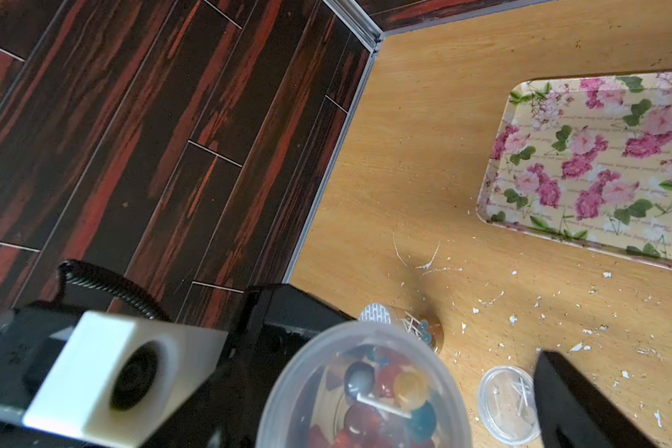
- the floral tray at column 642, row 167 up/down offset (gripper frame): 0.081 m down
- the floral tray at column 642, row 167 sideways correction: 0.291 m right
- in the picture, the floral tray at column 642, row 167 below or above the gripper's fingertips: Above
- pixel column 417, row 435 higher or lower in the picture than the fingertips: Lower
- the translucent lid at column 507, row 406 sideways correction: 0.104 m right
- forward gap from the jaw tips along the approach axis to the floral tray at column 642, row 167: 0.299 m
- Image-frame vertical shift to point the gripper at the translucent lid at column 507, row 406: Down
